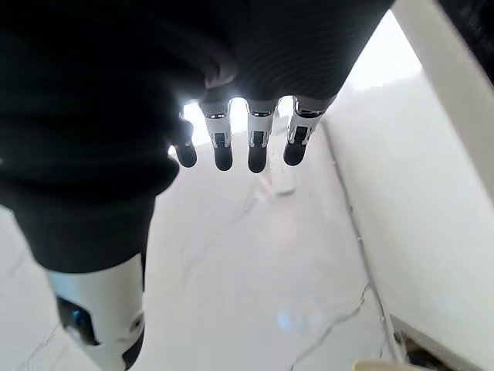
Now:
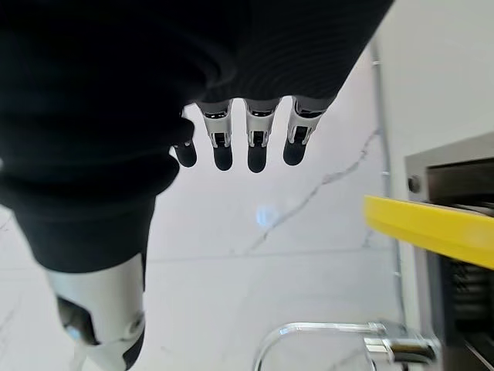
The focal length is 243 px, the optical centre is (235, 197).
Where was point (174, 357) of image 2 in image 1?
out of view
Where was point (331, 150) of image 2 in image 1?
[325, 283]
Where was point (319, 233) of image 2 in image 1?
[324, 352]
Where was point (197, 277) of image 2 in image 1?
out of view
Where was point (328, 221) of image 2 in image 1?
[330, 342]
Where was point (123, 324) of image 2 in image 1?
on the gripper
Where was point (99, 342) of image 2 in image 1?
on the gripper
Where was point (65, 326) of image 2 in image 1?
on the gripper
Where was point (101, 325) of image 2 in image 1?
on the gripper
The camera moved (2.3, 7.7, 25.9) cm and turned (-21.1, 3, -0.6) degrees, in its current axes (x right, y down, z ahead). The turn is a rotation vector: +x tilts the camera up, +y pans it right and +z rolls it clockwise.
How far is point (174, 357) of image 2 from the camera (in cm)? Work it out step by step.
Match in image 1: out of view, so can't triangulate
Estimated depth: about 49.9 cm
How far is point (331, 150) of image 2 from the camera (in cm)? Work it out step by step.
Match in image 1: (325, 283)
Lens distortion: small
With the camera's turn undone = (325, 283) rotated by (21.1, -3, 0.6) degrees = (306, 190)
Shift in y = 190 - 150 = 40 px
Pixels from centre = 190 - 197 = -7 px
Depth = (focal length * move down - pixels from centre * move ahead) / shift = (243 * 7.7 - (-7) * 25.9) / 40 = (1871.1 - (-181.3)) / 40 = 2052.4 / 40 = 51.3 cm
